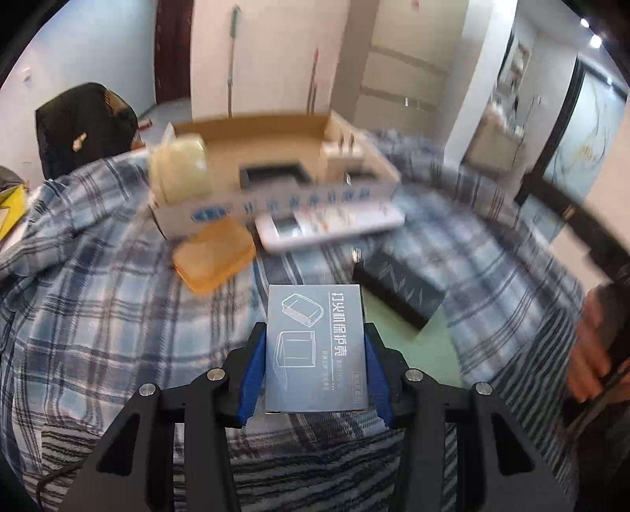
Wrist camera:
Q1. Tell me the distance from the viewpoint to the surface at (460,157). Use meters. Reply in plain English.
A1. In camera coordinates, the surface at (460,157) has a depth of 1.472 m.

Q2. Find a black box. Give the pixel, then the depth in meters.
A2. (402,288), 0.162 m

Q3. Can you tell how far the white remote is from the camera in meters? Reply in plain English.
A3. The distance between the lens and the white remote is 0.200 m.

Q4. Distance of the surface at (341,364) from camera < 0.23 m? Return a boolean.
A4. True

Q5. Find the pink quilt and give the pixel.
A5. I'd need a view that shows the pink quilt, and this one doesn't.

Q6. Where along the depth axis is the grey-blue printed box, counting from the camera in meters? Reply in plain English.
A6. The range from the camera to the grey-blue printed box is 0.103 m.

